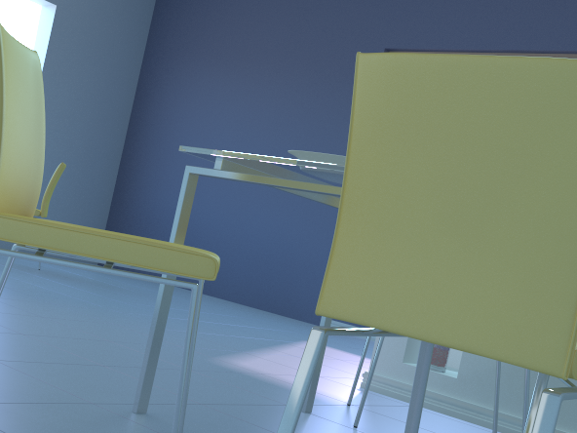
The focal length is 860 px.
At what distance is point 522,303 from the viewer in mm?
1059

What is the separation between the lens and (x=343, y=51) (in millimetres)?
6279

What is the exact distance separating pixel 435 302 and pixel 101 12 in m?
6.57

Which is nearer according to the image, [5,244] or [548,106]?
[548,106]

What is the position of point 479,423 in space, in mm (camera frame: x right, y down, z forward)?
(629, 686, 2867)

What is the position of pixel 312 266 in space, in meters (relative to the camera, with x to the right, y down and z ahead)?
(0.17, 0.36, 6.12)

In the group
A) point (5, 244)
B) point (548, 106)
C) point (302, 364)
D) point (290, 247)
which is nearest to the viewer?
point (548, 106)

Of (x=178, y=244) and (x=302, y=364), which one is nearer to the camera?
(x=302, y=364)

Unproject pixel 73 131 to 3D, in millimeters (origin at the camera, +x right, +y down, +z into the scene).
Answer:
(-1782, -706, 7122)

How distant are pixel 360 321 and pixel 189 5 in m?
6.54

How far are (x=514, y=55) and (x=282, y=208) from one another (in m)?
1.93

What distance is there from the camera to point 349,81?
6201 mm

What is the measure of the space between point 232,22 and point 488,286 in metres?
6.19

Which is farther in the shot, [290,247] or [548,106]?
[290,247]

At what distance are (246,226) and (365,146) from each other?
537 centimetres

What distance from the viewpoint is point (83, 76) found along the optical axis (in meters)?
7.13

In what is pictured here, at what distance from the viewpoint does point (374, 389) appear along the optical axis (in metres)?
3.12

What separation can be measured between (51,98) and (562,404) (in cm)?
524

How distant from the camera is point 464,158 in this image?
3.62 ft

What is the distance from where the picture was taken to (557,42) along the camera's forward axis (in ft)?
17.4

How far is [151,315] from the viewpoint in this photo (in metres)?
4.10

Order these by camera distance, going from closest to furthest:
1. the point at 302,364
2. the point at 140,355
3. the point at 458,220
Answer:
the point at 458,220, the point at 302,364, the point at 140,355

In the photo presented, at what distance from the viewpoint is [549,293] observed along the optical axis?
1049 mm
